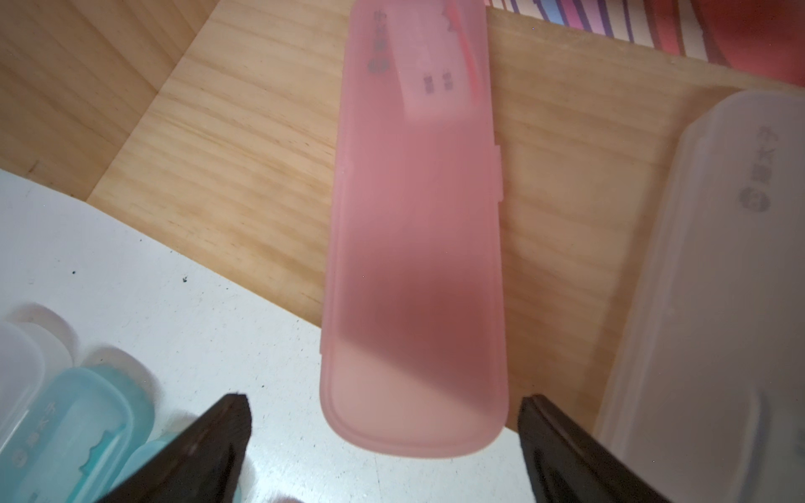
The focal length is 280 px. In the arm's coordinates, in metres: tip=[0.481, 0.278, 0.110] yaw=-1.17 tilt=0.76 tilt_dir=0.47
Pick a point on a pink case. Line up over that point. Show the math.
Pink case: at (415, 388)
Spot straight below the gripper: (393, 402)
Gap right in the image ~ 0.009 m
Gap up in the image ~ 0.005 m
Image right, in the arm's axes = (cos(yaw), sin(yaw)) = (cos(-1.17), sin(-1.17)) = (0.390, -0.921)
Image up, in the arm's axes = (-sin(yaw), cos(yaw)) = (0.921, 0.390)
Move = gap right * image right + gap up * image up = 0.009 * (0.390, -0.921) + 0.005 * (0.921, 0.390) = (0.008, -0.006) m
Goal = tip + move = (0.481, 0.278) + (0.008, -0.006) = (0.489, 0.272) m
Length of the move = sqrt(0.008**2 + (-0.006)**2) = 0.010 m
Lined up already (within 0.02 m)? 0.010 < 0.02, so yes
